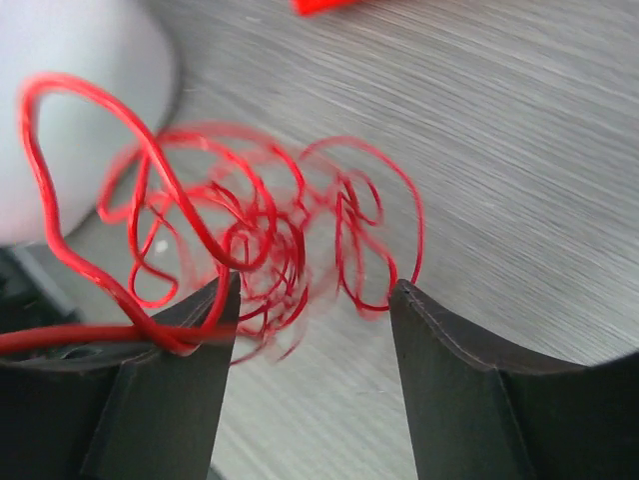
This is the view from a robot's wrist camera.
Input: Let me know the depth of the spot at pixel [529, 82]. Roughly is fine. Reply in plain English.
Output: The camera is separated from the spot at pixel [529, 82] by 0.22 meters.
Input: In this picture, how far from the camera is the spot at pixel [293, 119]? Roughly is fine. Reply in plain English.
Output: The distance from the camera to the spot at pixel [293, 119] is 0.27 meters.
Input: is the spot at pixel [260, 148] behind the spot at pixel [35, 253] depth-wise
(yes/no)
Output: no
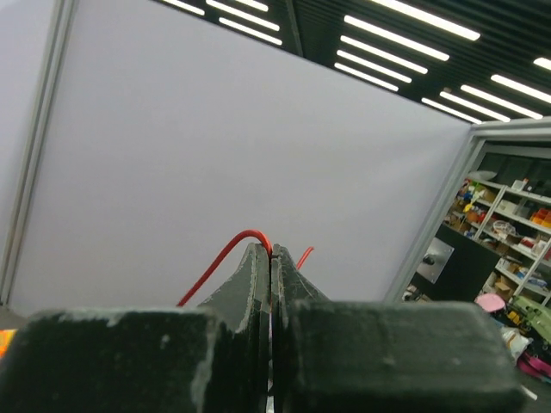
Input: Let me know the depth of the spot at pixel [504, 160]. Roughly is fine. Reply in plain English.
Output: The camera is separated from the spot at pixel [504, 160] by 6.50 meters.
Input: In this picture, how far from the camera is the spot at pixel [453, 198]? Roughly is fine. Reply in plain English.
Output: The distance from the camera to the spot at pixel [453, 198] is 0.80 meters.
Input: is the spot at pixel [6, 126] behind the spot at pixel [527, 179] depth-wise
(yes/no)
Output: no
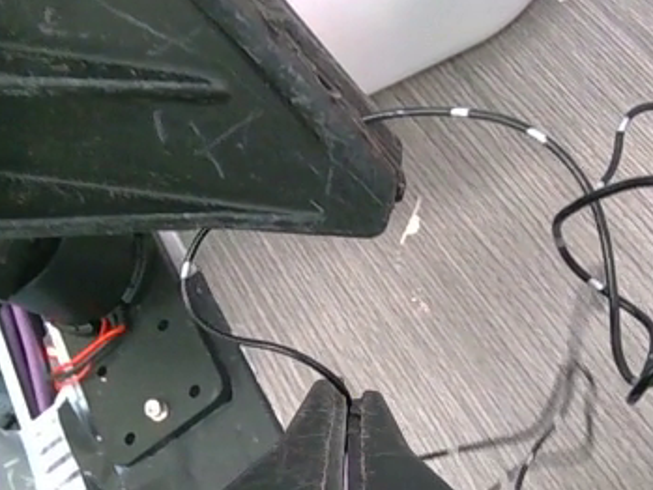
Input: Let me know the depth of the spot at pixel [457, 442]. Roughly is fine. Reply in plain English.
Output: The camera is separated from the spot at pixel [457, 442] by 0.29 meters.
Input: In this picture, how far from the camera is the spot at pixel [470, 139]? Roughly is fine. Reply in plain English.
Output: The distance from the camera to the spot at pixel [470, 139] is 0.34 meters.
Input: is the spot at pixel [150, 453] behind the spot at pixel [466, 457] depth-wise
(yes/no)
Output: yes
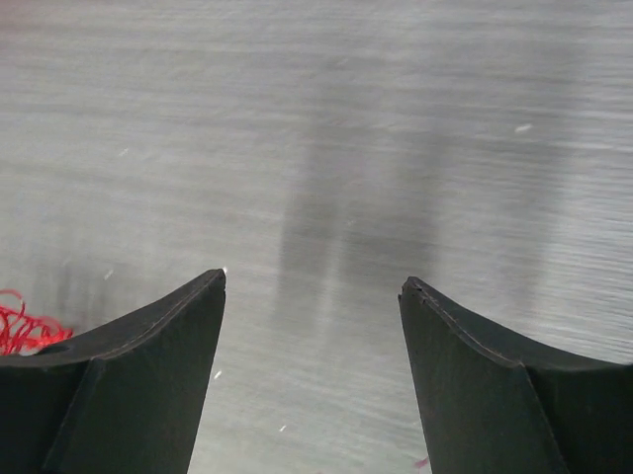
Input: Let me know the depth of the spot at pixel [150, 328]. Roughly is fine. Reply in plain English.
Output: The camera is separated from the spot at pixel [150, 328] by 0.09 meters.
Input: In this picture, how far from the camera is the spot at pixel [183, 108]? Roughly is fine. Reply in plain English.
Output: The distance from the camera to the spot at pixel [183, 108] is 0.22 meters.
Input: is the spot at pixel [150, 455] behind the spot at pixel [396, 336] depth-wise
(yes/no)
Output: no
